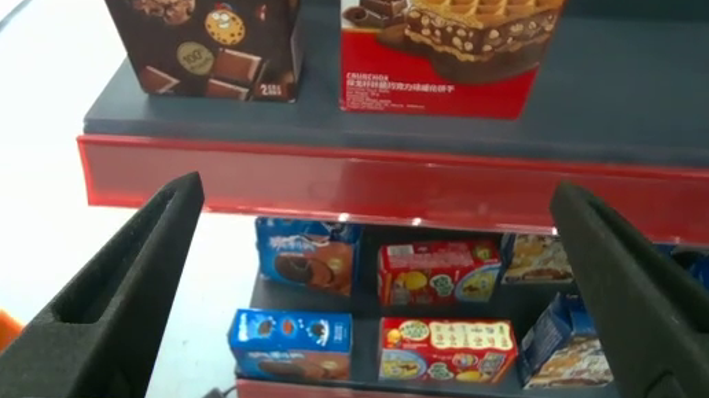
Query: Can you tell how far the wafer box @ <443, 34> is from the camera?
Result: 0.216 m
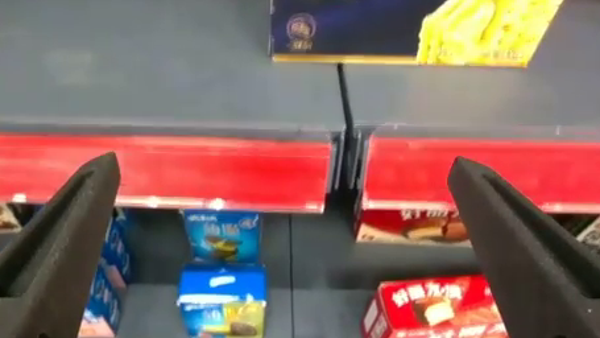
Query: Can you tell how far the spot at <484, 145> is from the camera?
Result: 0.243 m
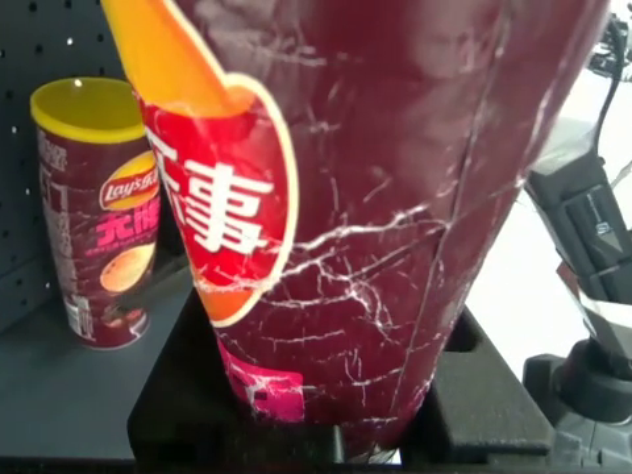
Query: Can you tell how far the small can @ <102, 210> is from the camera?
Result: 0.264 m
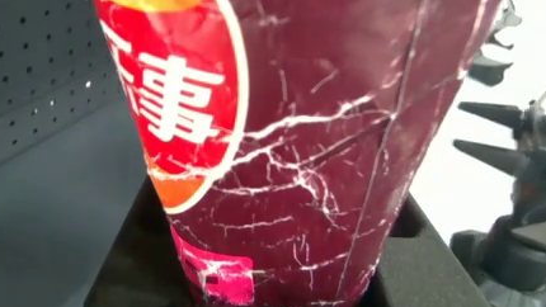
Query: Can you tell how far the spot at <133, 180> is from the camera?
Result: 0.421 m
